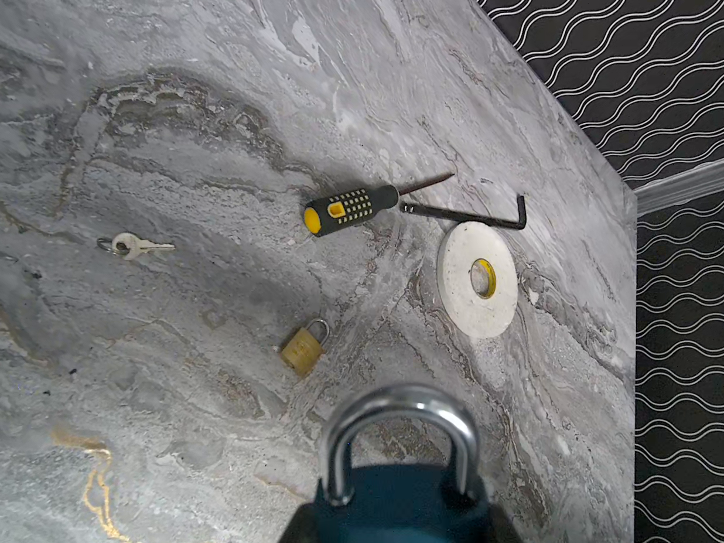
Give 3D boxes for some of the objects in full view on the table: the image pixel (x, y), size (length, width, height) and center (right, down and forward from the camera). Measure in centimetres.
- black yellow screwdriver: [323, 216]; [12.9, 2.4, 2.8]; [0.8, -5.1, 34.2] cm

